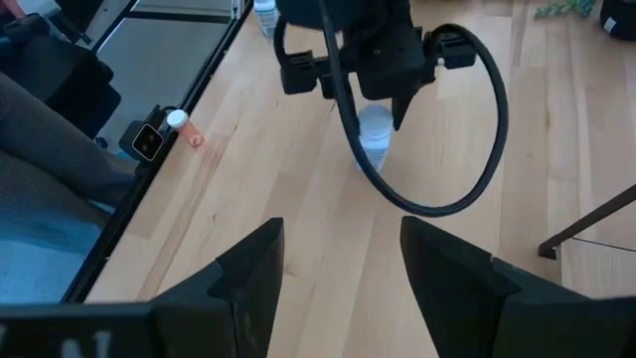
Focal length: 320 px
Hey, is the white bottle at pixel (x=374, y=115) within 200mm of your fingertips right now? Return a boolean.
false
